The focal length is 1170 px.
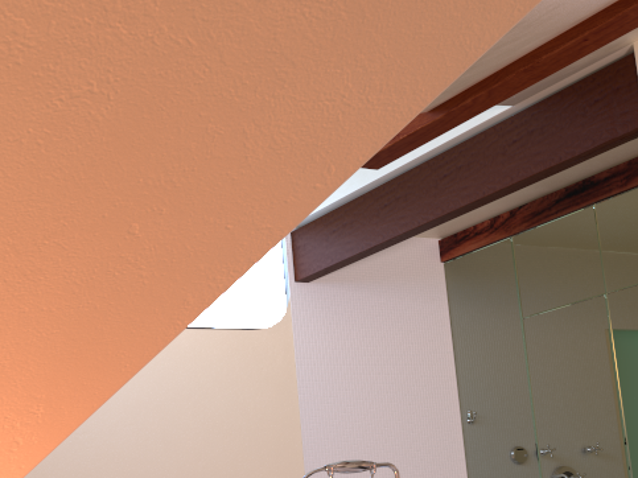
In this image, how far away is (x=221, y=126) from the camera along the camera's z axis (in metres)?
1.46

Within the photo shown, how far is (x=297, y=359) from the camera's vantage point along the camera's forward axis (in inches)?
252

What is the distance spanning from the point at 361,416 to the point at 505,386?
32.5 inches

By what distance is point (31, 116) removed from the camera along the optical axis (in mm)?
1370

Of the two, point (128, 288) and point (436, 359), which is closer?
point (128, 288)

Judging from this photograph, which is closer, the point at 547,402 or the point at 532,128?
the point at 532,128

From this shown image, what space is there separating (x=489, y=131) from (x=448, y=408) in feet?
7.41

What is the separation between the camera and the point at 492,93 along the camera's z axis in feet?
11.1

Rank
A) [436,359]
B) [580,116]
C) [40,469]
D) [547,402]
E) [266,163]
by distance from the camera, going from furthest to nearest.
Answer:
[436,359] → [547,402] → [40,469] → [580,116] → [266,163]

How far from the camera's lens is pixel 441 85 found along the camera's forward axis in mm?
1528

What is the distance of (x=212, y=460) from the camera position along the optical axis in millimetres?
6006

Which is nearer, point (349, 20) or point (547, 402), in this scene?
point (349, 20)

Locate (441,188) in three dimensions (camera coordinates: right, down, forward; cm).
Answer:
(56, -23, 535)

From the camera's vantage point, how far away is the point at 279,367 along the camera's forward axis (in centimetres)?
634

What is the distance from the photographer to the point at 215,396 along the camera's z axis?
6.11 metres

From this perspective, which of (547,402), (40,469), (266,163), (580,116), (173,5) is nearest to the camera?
(173,5)

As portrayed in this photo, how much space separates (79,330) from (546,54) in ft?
6.06

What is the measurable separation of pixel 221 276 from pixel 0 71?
1.54ft

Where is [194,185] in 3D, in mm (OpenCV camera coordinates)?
(-156, -67, 1524)

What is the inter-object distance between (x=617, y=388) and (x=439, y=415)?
1351mm

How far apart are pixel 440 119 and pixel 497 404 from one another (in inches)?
130

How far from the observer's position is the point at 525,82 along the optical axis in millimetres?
3306

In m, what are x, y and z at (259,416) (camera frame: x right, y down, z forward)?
(-0.31, 0.94, 6.20)
